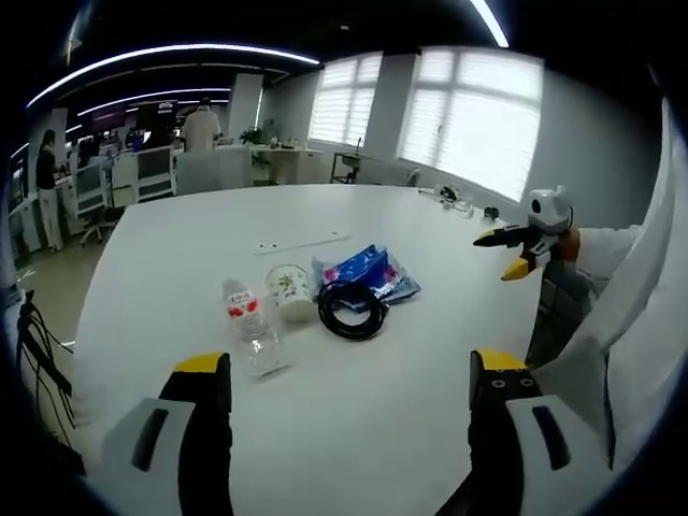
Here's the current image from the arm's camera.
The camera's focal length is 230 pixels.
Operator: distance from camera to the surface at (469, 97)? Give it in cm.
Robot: 189cm.
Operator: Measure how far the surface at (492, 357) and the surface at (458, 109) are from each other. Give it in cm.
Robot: Straight line: 291cm.
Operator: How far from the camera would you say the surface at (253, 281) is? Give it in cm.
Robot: Somewhere near 42cm.
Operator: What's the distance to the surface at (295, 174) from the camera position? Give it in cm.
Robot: Estimated at 342cm.
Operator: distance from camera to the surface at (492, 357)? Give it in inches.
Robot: Roughly 3in.
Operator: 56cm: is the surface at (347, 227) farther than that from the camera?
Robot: yes
